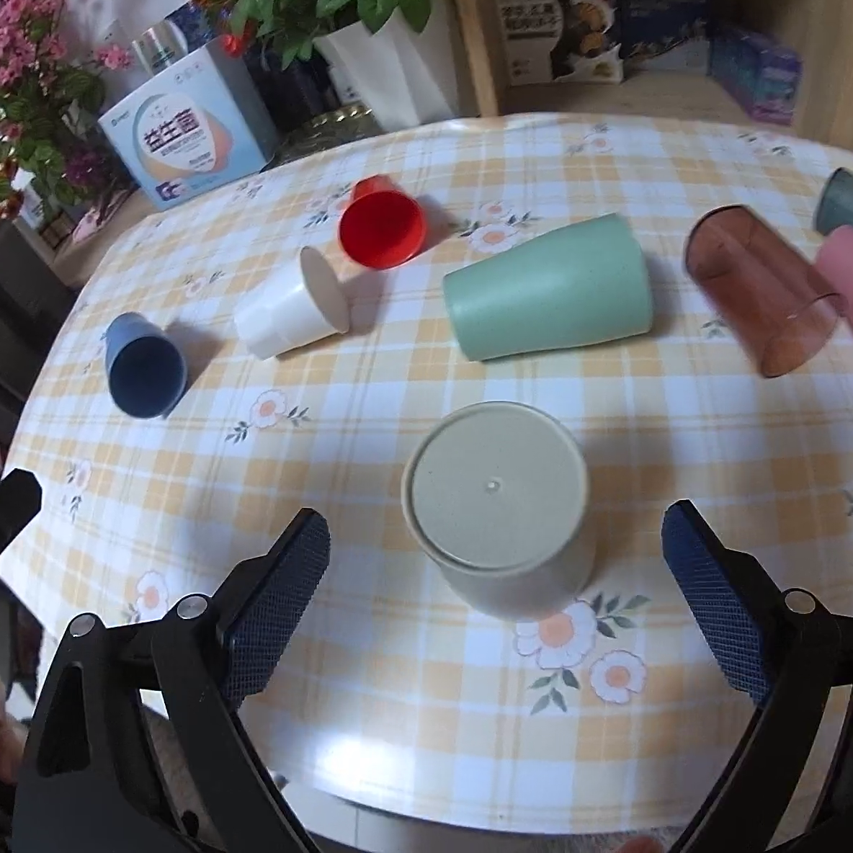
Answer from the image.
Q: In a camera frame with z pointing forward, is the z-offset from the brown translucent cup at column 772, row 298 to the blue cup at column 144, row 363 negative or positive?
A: positive
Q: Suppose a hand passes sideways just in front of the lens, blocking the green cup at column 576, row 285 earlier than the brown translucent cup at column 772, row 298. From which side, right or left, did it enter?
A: left
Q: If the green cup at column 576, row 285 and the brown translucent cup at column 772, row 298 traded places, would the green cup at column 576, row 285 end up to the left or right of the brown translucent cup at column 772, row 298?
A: right
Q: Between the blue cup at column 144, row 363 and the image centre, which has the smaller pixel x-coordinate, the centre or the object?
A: the object
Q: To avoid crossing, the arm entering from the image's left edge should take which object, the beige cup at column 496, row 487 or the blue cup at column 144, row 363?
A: the blue cup
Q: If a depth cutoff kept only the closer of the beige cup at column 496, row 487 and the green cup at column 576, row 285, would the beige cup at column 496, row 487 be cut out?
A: no
